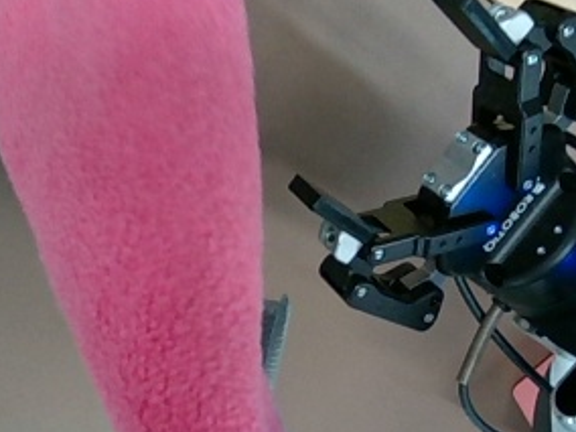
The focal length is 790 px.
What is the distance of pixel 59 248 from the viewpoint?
0.14 metres

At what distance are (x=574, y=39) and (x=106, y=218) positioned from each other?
256 mm

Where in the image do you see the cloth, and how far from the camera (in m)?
(147, 240), 0.136 m

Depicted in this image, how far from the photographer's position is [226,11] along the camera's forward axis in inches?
5.99

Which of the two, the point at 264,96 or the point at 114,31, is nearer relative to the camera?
the point at 114,31

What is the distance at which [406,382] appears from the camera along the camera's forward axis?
796 millimetres

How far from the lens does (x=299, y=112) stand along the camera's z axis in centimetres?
59.9

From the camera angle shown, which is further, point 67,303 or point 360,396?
point 360,396

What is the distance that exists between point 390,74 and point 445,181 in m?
0.26

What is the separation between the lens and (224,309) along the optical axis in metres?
0.14

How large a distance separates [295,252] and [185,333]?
531 millimetres

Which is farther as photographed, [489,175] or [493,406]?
[493,406]

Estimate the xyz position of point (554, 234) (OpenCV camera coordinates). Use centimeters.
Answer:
(11.6, 0.9, 34.7)

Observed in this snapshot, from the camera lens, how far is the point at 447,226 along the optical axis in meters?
0.35

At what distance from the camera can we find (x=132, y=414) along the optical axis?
0.430ft

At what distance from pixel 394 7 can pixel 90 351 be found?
1.598 ft

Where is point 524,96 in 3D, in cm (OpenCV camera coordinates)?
(9.9, -4.9, 33.8)

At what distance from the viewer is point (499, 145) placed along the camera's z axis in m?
0.35
